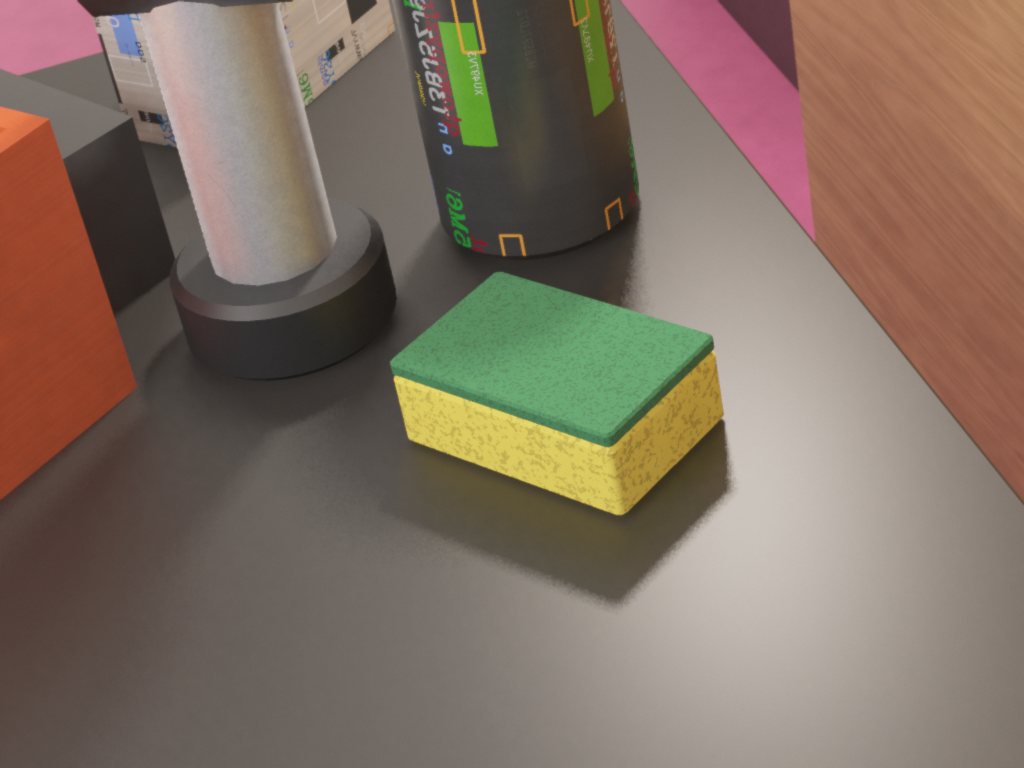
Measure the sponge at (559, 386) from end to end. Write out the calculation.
Physical size ≈ 10.7 cm
Endpoints: (419, 336), (700, 437)
Size in pixels = √((700 - 419)² + (437 - 336)²) = 299 px
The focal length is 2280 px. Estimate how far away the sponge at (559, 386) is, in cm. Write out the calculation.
Depth = focal length × physical size / size in pixels = 2280 × 10.7 / 299 = 81.6 cm
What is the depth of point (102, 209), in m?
0.908
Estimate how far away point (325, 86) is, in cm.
105.2
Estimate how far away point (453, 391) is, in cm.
78.7
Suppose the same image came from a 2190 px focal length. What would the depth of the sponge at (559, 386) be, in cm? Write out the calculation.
Depth = focal length × physical size / size in pixels = 2190 × 10.7 / 299 = 78.4 cm
